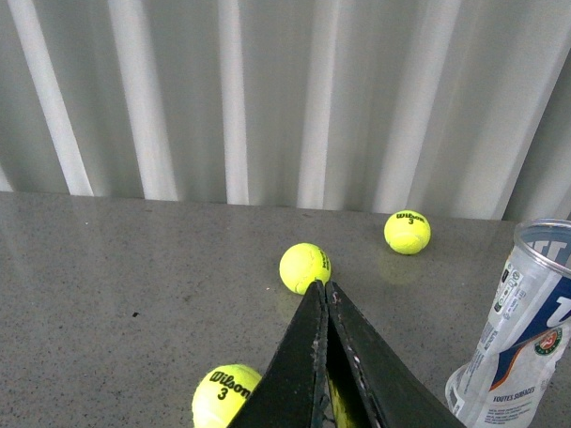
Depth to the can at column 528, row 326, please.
~10.5 inches
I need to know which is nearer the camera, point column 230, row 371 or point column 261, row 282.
point column 230, row 371
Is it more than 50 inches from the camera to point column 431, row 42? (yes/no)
no
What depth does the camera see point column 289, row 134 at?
~24.8 inches
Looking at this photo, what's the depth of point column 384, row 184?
~26.4 inches
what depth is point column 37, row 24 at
~20.9 inches
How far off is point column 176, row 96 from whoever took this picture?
~23.8 inches
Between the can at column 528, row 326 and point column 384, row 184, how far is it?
~16.8 inches
